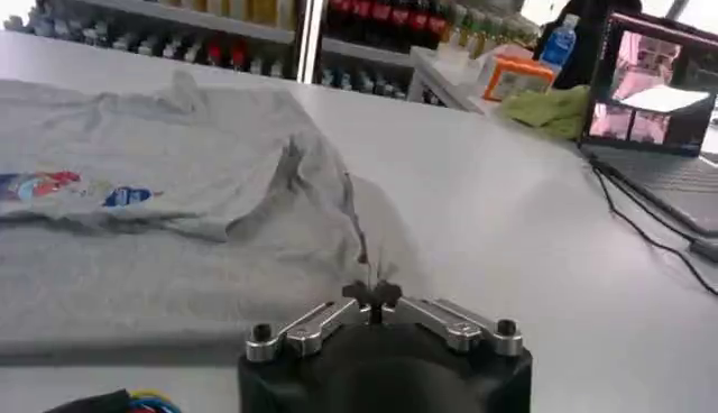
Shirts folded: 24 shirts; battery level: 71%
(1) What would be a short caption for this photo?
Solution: Robot gripper handling a garment
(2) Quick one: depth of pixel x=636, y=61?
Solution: Depth: 68.1 centimetres.
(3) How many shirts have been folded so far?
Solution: 24 shirts
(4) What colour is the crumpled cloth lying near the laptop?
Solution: Green
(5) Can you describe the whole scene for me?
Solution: A robot gripper with metal fingers is at the edge of a grey T-shirt with a colourful print, spread on a white table. An open laptop with cables stands on the right, near a green cloth and a bottle with a blue label. Behind the table are shelves lined with rows of bottles.
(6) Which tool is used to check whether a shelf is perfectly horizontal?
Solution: A spirit level
